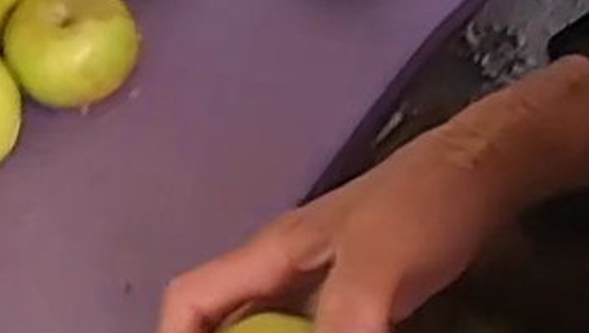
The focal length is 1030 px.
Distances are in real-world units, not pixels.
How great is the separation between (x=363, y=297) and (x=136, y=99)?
21.7 centimetres

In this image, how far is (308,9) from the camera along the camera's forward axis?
54.3 centimetres

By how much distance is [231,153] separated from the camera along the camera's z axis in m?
0.483

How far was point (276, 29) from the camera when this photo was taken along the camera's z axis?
53.7 cm

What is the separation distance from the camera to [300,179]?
47.5 cm

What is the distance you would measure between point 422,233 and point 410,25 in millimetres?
197

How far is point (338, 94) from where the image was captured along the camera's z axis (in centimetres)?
49.8

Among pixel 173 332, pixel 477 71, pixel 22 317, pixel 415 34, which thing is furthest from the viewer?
pixel 477 71

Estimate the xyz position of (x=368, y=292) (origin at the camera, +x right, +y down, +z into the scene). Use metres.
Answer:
(0.024, 0.040, 0.330)

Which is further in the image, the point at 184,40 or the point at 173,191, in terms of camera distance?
the point at 184,40

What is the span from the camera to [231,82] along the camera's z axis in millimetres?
516

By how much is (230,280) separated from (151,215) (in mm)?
116

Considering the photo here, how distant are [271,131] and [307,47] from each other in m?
0.061

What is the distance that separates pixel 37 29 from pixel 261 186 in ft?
0.413

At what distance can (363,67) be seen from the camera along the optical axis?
0.503m

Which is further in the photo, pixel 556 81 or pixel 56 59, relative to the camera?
pixel 56 59

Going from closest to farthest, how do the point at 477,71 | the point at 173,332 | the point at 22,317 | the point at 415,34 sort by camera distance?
the point at 173,332 < the point at 22,317 < the point at 415,34 < the point at 477,71

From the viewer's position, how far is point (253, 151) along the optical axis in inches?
18.97

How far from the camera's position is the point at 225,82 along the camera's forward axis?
51.5cm

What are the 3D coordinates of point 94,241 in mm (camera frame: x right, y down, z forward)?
(-90, 34, 470)

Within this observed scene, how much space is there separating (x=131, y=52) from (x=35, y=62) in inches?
1.77

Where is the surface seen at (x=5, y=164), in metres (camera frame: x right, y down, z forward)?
(-0.133, -0.001, 0.487)
